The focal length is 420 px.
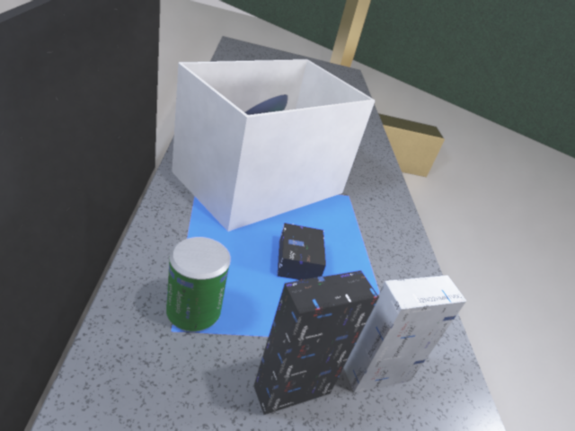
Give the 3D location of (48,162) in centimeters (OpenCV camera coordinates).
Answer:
(-50.2, -11.3, 92.0)

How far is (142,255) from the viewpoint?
0.660m

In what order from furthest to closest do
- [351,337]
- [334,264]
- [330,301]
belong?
1. [334,264]
2. [351,337]
3. [330,301]

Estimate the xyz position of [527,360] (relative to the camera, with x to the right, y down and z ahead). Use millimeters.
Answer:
(912, 551, 1533)

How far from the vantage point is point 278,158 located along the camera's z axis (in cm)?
71.5

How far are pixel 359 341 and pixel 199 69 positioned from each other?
531 mm

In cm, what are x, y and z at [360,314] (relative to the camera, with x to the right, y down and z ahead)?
(7.7, 10.4, 43.3)

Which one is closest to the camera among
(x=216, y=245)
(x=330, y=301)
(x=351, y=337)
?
(x=330, y=301)

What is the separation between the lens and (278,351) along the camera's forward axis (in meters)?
0.442

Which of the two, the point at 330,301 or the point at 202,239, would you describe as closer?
the point at 330,301

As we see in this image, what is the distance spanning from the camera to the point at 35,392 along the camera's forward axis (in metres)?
1.070

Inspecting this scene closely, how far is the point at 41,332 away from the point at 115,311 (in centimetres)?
61.1

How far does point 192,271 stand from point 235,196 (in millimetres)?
221

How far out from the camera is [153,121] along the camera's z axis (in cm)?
180.5

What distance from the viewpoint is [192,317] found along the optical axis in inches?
21.52

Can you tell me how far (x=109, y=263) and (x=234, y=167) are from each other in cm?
101.1

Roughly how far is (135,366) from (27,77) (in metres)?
0.574

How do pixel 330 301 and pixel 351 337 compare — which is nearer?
pixel 330 301

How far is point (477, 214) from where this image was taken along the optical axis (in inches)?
91.48

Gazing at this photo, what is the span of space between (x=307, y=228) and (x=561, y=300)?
5.636 ft

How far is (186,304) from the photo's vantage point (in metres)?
0.533

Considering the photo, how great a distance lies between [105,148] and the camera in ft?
4.147
